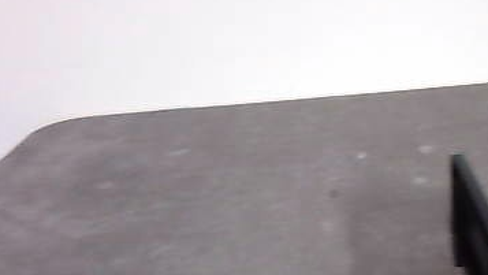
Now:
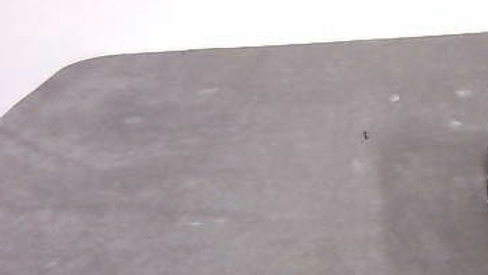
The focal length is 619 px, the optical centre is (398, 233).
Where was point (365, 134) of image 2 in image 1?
[333, 193]
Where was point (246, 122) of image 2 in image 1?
[218, 184]
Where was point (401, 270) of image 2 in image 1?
out of view
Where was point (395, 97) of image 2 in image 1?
[362, 155]
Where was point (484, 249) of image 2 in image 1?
out of view
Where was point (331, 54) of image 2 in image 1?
[299, 111]
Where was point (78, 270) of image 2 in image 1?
out of view
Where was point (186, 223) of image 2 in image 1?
out of view
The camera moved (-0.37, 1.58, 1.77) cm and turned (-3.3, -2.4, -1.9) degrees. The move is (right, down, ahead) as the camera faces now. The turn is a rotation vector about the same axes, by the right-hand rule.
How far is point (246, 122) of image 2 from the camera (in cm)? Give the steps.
Same point in image 1: (218, 184)
Lens distortion: small
Corrected for the turn = (218, 184) rotated by (3.3, 2.4, 1.9) degrees = (247, 143)
Disparity in y = 143 - 122 = 21 px
Pixels from centre = 143 - 233 = -90 px
Depth = (focal length × move down - pixels from centre × move ahead) / disparity = (619 × 1.58 - (-90) × 1.77) / 21 = (978.02 - (-159.3)) / 21 = 1137.32 / 21 = 54.2 cm
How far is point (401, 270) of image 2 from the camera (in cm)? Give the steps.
Same point in image 1: out of view, so can't triangulate
Depth by eye ≈ 35.4 cm
